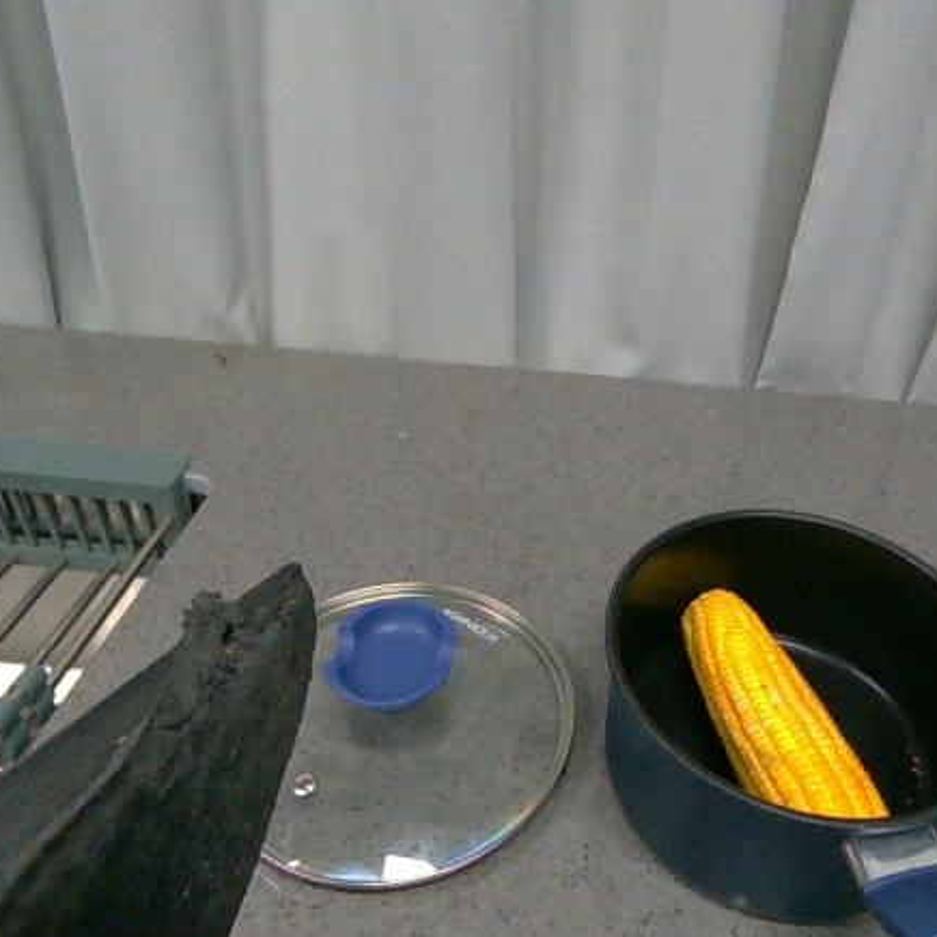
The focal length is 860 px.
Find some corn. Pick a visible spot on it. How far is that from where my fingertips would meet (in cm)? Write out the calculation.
Where the fingertips would meet: at (674, 596), depth ≈ 10.2 cm
Corn: at (791, 754), depth ≈ 34.0 cm
Forward = object depth − fingertip depth = 34.0 − 10.2 = 23.8 cm
Right of the fingertips ≈ 7.1 cm
Down from the fingertips ≈ 10.7 cm
Straight-line distance = √(forward² + right² + down²) = √(23.8² + 7.1² + 10.7²) = 27.0 cm
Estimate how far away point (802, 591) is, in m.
0.444
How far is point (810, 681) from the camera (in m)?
0.439
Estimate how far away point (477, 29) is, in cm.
56.5
